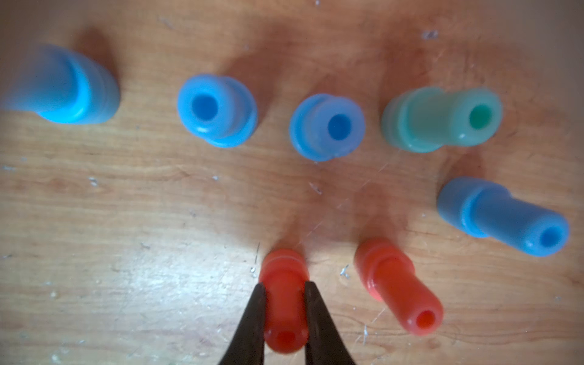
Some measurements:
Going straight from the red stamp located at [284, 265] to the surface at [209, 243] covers 4 cm.
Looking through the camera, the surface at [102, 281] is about 11 cm away.
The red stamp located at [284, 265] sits 10 cm from the camera.
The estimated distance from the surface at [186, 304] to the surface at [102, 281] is 4 cm.
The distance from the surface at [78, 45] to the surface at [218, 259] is 11 cm.
